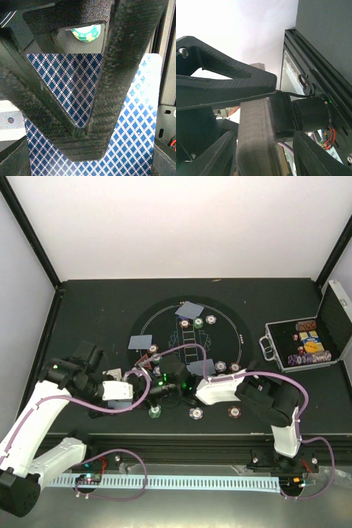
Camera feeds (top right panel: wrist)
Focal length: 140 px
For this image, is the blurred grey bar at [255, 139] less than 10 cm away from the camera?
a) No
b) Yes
b
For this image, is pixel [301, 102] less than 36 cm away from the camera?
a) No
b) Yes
b
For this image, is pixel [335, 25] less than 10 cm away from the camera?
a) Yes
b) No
b
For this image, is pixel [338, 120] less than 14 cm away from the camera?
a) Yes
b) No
b
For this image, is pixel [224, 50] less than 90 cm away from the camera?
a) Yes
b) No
a
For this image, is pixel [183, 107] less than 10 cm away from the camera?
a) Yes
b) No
a
